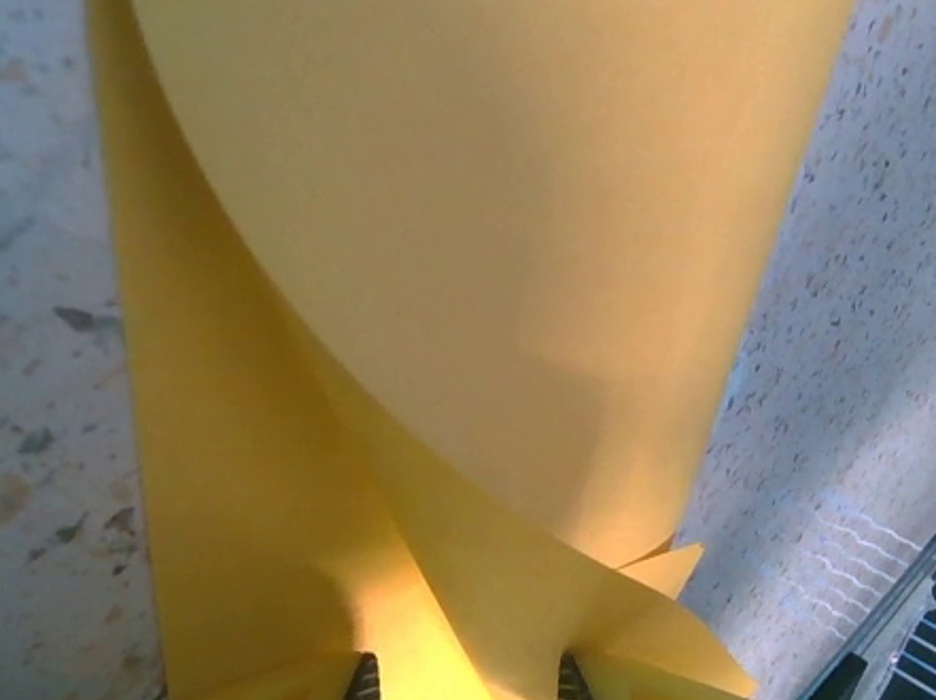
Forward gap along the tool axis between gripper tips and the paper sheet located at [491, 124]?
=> 0.3 in
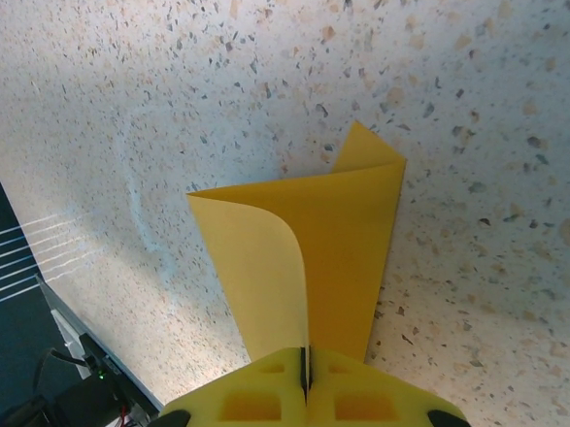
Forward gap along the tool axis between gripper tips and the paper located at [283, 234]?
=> 1.7 in
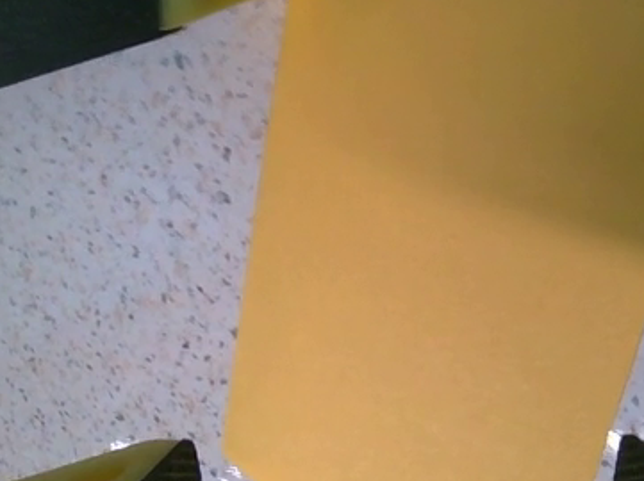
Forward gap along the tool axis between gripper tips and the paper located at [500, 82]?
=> 2.4 in
